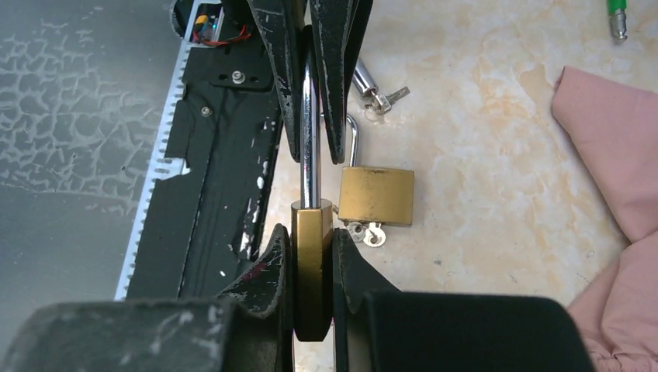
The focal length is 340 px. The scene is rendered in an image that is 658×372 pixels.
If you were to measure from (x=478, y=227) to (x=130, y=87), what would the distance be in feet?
1.294

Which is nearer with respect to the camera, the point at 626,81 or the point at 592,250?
the point at 592,250

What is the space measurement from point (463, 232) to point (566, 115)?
0.457 feet

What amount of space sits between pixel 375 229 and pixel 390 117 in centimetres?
11.5

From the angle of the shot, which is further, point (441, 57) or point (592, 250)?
point (441, 57)

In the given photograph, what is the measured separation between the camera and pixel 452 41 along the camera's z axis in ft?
1.129

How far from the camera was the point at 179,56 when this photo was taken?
377 millimetres

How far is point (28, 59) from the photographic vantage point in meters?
0.400

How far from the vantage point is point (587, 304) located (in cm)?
26.8

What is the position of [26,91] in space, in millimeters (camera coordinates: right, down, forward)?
(-356, -115, 390)

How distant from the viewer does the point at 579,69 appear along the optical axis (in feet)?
1.051

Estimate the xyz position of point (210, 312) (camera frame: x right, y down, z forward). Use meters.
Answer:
(-0.012, 0.012, 0.033)

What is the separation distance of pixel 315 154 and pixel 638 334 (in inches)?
11.20

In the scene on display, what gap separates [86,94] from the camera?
0.379 m

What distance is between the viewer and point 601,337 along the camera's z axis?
250 millimetres

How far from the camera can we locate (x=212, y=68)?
1.190 ft

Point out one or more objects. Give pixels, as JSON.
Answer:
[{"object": "brass padlock", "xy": [313, 260]}]

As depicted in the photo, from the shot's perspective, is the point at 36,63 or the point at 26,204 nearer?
the point at 26,204
